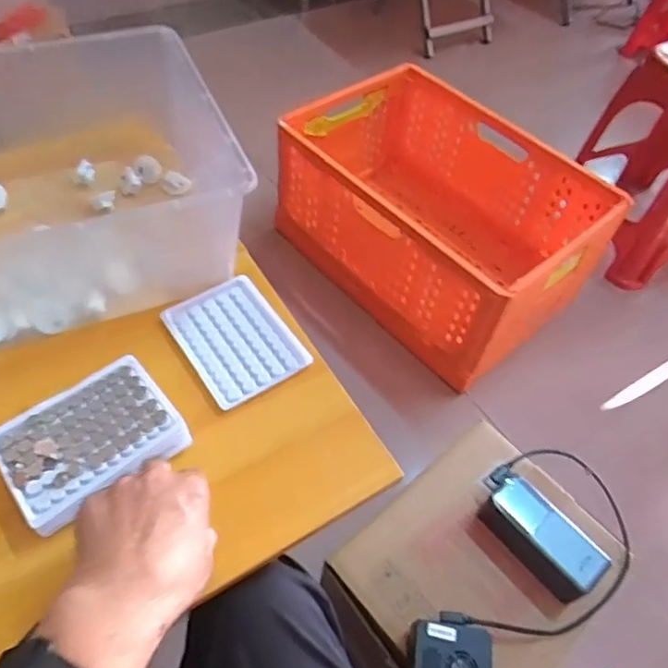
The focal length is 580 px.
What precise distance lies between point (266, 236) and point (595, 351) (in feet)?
2.46

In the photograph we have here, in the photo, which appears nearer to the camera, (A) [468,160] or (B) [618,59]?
(A) [468,160]

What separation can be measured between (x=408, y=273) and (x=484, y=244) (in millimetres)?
320

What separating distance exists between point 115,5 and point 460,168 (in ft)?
6.15

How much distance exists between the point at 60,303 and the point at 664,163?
118.2 centimetres

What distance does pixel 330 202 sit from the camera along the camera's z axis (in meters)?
1.10

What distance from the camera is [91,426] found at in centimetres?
47.1

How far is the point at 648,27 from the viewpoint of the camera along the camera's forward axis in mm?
1674

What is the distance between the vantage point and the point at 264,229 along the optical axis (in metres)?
1.30

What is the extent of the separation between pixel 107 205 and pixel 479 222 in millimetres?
854

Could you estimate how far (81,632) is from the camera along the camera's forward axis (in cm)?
29.9

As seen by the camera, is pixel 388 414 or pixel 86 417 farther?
pixel 388 414

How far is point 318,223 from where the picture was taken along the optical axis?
115.1 cm

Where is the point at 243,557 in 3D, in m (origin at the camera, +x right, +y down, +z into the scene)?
(-0.079, 0.195, 0.509)

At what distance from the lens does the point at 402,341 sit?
112.0 cm

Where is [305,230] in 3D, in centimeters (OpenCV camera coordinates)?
(-6.0, -21.6, 119.3)

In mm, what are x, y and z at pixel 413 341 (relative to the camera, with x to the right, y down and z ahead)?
(150, 13, 1092)

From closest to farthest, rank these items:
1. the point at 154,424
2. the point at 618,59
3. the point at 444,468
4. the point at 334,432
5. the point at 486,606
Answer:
1. the point at 154,424
2. the point at 334,432
3. the point at 486,606
4. the point at 444,468
5. the point at 618,59

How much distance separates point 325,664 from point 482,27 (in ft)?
5.63

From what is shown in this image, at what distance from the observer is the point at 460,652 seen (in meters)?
0.55

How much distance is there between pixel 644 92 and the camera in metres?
1.09

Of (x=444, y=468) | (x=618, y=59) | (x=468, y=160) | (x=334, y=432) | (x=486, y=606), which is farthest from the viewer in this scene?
(x=618, y=59)

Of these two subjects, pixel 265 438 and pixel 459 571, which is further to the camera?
pixel 459 571
